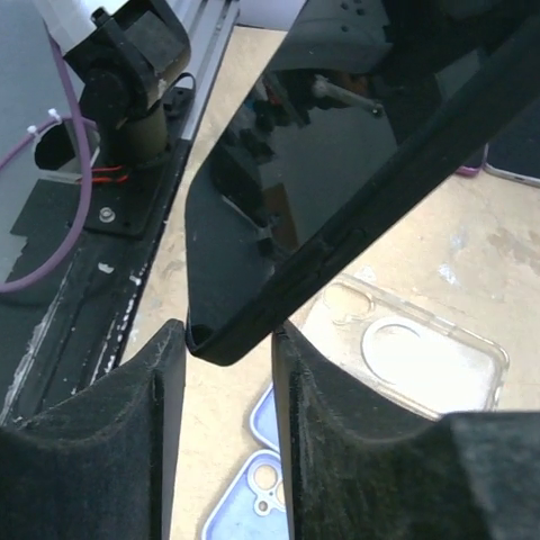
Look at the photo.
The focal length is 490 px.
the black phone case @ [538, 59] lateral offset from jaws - 4.6 centimeters right
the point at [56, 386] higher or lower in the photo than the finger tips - lower
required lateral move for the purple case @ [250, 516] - right
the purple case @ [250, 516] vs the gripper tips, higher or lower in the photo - lower
